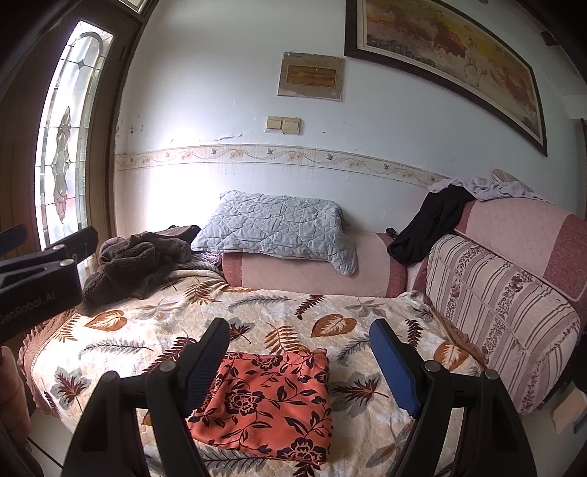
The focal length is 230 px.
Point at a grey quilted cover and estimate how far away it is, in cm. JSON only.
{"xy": [276, 226], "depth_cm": 85.3}
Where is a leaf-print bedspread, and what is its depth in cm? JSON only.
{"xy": [133, 335], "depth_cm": 49.2}
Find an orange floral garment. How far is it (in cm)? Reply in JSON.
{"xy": [266, 406], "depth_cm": 33.8}
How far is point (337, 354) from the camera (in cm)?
58.0
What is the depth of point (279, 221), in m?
0.879
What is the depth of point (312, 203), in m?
1.013
